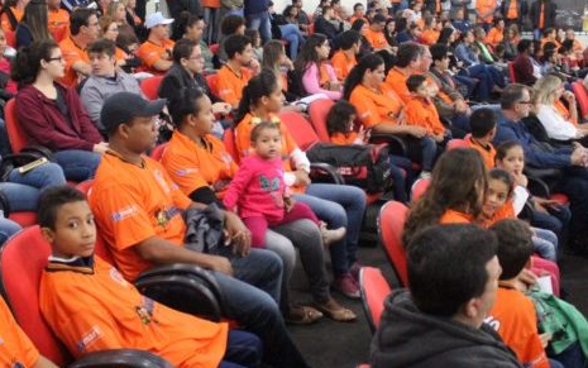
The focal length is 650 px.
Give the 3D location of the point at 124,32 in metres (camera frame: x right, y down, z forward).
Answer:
(-1.65, -1.47, 6.29)

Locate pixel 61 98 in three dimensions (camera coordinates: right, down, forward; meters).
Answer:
(-1.35, -0.50, 3.74)

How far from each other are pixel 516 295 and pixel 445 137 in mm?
3372

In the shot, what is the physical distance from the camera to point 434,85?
18.2ft

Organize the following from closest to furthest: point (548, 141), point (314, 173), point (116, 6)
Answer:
point (314, 173)
point (548, 141)
point (116, 6)

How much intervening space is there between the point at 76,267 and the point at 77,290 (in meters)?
0.09

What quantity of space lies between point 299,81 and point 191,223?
3.61 meters

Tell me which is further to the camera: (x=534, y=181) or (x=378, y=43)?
(x=378, y=43)

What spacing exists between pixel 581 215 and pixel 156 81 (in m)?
3.16

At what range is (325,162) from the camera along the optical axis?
13.7 ft

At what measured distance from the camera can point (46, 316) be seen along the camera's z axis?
191cm

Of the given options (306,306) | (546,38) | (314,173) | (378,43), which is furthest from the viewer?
(546,38)

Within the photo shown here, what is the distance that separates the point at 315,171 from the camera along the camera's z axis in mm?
4058

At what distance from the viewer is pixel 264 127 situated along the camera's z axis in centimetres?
312

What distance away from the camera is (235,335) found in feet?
7.20

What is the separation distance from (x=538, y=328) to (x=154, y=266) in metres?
1.36

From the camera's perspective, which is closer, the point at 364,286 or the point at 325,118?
the point at 364,286

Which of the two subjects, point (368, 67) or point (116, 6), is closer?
point (368, 67)

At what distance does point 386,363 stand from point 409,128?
137 inches

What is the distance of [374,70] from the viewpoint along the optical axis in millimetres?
4953

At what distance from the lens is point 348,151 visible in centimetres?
416

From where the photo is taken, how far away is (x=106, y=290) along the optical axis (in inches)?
78.7

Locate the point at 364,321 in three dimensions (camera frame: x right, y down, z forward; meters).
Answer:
(0.35, 0.69, 3.29)
